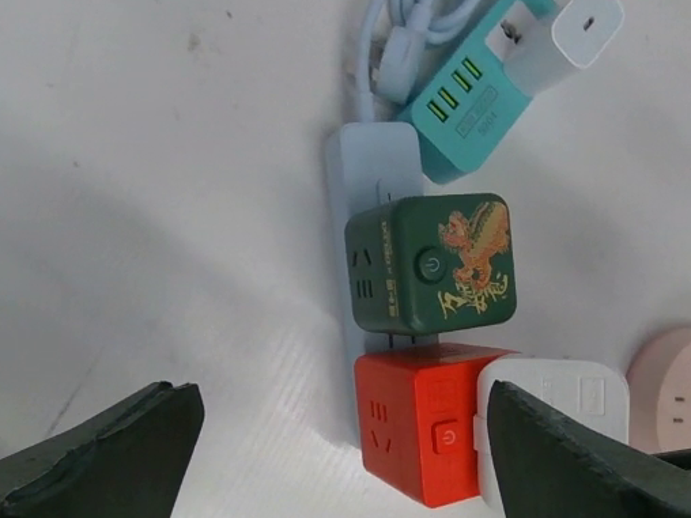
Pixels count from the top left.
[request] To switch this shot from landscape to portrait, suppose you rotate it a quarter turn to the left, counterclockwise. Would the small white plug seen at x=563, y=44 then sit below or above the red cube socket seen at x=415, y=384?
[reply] Above
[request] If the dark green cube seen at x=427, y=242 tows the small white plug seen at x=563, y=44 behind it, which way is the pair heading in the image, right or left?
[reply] Left
